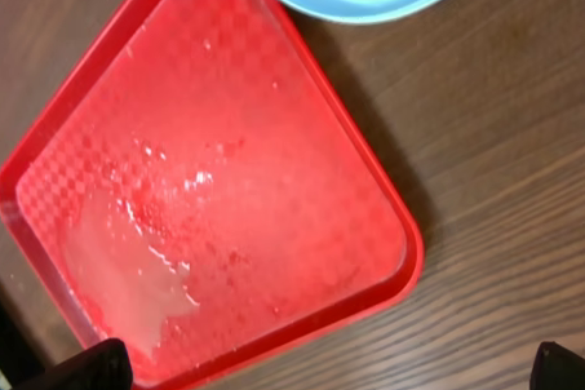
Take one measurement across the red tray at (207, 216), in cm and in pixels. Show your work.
Actual size ≈ 29.9 cm
Opposite edges: (96, 41), (288, 347)
Apparent size = √((288 − 96)² + (347 − 41)²) = 361 px
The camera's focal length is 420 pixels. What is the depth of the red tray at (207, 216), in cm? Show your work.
Distance from the camera = focal length × actual size / apparent size = 420 × 29.9 / 361 = 34.8 cm
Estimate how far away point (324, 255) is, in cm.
32.2
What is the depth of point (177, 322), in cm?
40.6
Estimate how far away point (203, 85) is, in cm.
32.6
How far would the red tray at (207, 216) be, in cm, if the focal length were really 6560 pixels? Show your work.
Distance from the camera = focal length × actual size / apparent size = 6560 × 29.9 / 361 = 543.3 cm
